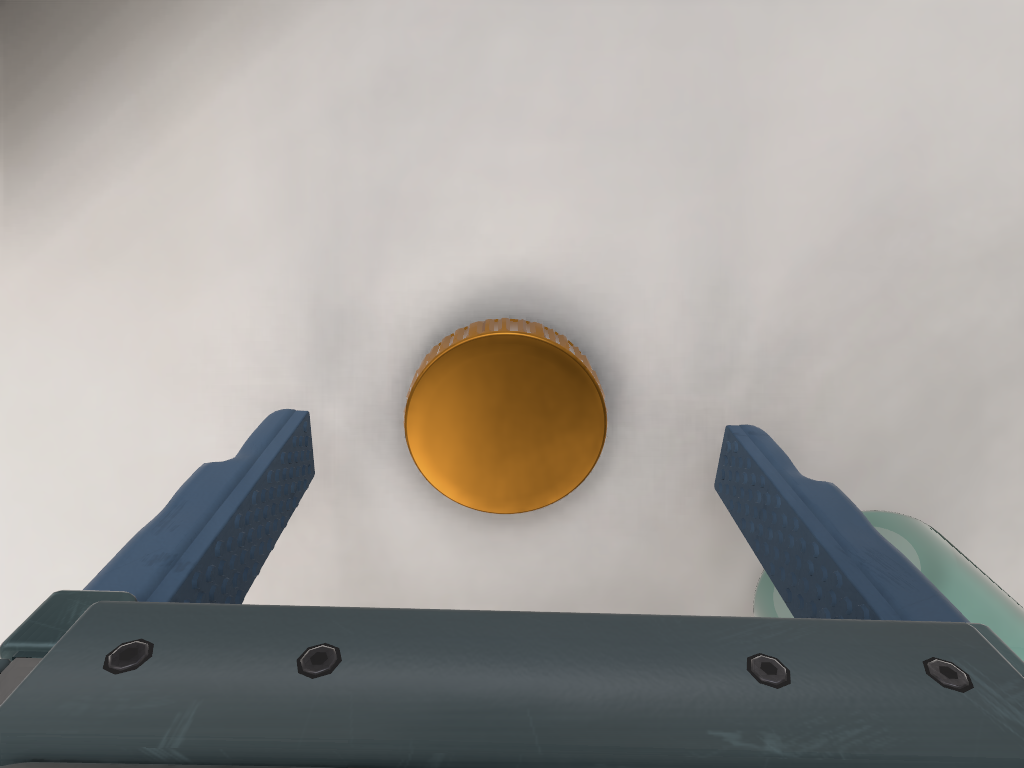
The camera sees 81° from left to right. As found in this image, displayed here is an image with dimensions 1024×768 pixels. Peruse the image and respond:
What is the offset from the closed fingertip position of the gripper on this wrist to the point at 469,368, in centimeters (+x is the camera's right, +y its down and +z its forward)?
(-1.3, -2.2, -0.2)

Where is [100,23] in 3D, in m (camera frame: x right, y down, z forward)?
(-0.097, -0.085, 0.140)

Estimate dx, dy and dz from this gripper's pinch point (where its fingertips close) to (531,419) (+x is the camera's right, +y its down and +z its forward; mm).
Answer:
(4, -8, 3)

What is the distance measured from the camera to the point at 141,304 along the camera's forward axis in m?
0.17

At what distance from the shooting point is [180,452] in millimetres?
183

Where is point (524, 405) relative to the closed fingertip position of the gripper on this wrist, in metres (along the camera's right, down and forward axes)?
(0.002, -0.012, 0.002)

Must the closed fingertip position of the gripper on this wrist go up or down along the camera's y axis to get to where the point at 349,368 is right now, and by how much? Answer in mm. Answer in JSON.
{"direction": "up", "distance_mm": 22}

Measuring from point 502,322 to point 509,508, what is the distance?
0.06m

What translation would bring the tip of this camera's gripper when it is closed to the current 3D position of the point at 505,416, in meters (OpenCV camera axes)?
(-0.003, -0.009, 0.003)

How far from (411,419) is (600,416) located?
0.05 meters

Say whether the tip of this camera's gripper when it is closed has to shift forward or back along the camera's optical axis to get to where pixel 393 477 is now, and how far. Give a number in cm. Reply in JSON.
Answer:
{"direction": "forward", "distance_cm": 2.5}

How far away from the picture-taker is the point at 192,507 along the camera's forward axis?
11.3 centimetres

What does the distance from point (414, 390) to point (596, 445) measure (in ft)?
0.18

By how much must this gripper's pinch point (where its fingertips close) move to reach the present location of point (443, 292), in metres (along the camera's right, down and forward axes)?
(-0.021, -0.043, 0.003)

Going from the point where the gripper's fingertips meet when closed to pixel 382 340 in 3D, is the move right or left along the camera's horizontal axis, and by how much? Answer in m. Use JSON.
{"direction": "left", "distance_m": 0.039}

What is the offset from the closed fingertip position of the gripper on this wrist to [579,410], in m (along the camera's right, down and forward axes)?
(0.017, -0.011, 0.003)

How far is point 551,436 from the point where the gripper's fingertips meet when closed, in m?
0.01

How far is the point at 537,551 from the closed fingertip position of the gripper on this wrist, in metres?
0.05

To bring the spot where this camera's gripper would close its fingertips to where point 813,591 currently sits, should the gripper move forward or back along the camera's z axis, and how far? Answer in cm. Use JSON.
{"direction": "back", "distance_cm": 5.0}

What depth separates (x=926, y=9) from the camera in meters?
0.14
